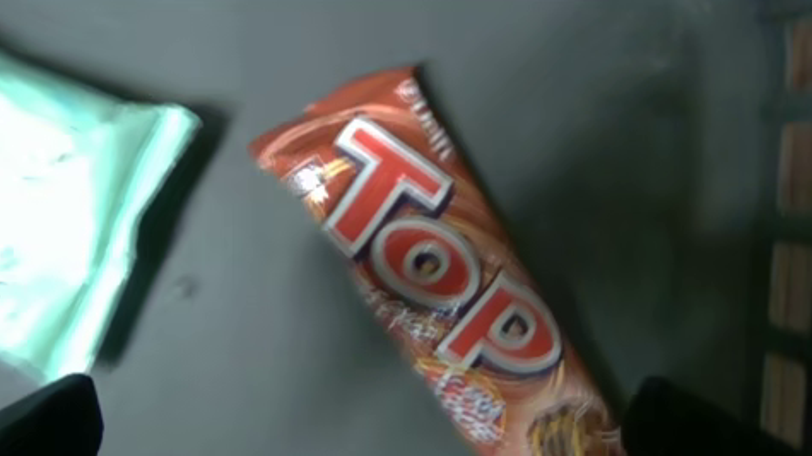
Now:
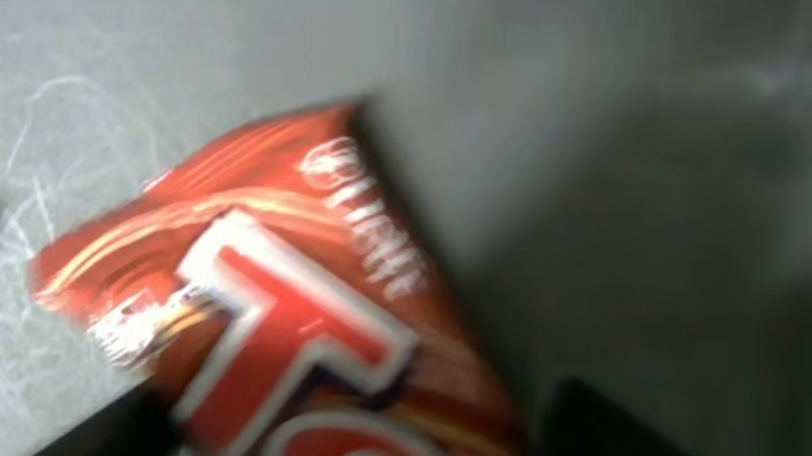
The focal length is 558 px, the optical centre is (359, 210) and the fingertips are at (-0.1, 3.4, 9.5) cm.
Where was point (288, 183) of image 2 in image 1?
[389, 100]
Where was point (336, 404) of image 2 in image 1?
[413, 214]
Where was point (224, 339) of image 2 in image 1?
[356, 179]
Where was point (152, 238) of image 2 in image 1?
[319, 129]
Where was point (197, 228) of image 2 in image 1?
[342, 123]
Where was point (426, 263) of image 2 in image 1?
[456, 149]
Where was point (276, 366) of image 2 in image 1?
[382, 194]
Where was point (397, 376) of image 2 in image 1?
[444, 199]
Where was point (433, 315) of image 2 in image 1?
[461, 172]
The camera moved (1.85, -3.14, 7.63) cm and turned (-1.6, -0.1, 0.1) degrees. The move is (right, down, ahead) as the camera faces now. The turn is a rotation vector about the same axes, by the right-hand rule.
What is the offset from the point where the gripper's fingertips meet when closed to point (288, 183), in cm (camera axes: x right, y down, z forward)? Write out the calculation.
Same point in image 1: (389, 100)
Lens distortion: small
Without the rotation = (389, 100) rotated by (1.6, 0.1, -0.1) degrees = (390, 84)
Shift in x = 390 - 288 = 102 px
Pixels from centre = 390 - 359 = 31 px
Depth = (focal length · move right - pixels from centre · move ahead) / shift = (558 · 1.85 - 31 · 7.63) / 102 = (1032.3 - 236.53) / 102 = 795.77 / 102 = 7.8 cm
Right of the camera = (x - centre x) · depth / focal length = (288 - 359) · 7.8 / 558 = -1.0 cm
Down from the camera = (y - centre y) · depth / focal length = (183 - 210) · 7.8 / 558 = -0.4 cm
From the fingertips = (right, down, depth) - fingertips = (-1.0, -0.4, 7.8) - (-0.1, 3.4, 9.5) = (-0.9, -3.8, -1.7) cm
Between the fingers? no
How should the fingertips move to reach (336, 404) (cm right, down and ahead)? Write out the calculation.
Same point in image 1: (413, 214)
Lens distortion: small
Without the rotation = (413, 214) rotated by (1.6, 0.1, -0.1) degrees = (414, 198)
Shift in y = 198 - 404 = -206 px
Pixels from centre = 198 - 210 = -12 px
Depth = (focal length · move down - pixels from centre · move ahead) / shift = (558 · (-3.14) - (-12) · 7.63) / (-206) = (-1752.12 - (-91.56)) / (-206) = -1660.56 / (-206) = 8.1 cm
Right of the camera = (x - centre x) · depth / focal length = (336 - 359) · 8.1 / 558 = -0.3 cm
Down from the camera = (y - centre y) · depth / focal length = (404 - 210) · 8.1 / 558 = 2.8 cm
From the fingertips = (right, down, depth) - fingertips = (-0.3, 2.8, 8.1) - (-0.1, 3.4, 9.5) = (-0.2, -0.6, -1.4) cm
Between the fingers? maybe
